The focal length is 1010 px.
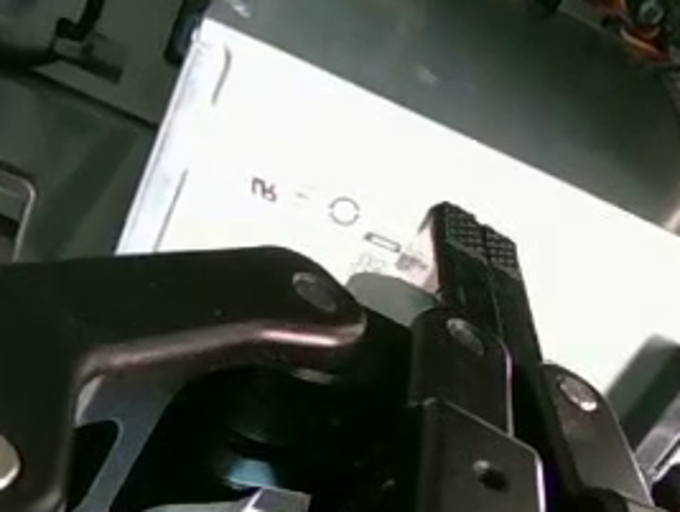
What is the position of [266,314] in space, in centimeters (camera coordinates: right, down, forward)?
(-0.8, 0.6, 10.6)

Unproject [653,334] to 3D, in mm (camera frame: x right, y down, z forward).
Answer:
(70, 18, 220)

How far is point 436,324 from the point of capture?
123 mm

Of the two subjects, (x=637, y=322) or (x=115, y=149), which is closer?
(x=637, y=322)

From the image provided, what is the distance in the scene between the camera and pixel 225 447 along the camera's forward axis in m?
0.11

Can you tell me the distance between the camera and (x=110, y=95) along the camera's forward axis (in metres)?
0.37

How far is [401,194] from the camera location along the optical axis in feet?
0.69

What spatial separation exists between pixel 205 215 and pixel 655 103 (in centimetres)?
14.6

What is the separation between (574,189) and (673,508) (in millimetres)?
101

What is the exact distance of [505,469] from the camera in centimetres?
9.3

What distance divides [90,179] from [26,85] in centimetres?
5.8

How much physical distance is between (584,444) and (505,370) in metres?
0.01

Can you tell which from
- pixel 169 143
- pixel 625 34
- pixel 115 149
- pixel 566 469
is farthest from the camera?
pixel 115 149

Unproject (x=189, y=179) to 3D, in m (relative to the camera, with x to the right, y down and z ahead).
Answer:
(-0.031, -0.016, 0.213)

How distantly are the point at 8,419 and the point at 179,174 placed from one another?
14.0 centimetres

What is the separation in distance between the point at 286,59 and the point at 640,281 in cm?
8.8

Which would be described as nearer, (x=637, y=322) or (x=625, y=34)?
(x=637, y=322)

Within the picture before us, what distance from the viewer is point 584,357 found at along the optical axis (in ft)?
0.74

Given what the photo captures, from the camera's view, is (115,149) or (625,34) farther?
(115,149)

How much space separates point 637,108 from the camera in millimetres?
281

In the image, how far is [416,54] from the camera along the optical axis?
234 mm

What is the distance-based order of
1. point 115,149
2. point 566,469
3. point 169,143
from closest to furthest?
point 566,469 → point 169,143 → point 115,149

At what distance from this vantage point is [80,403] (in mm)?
86
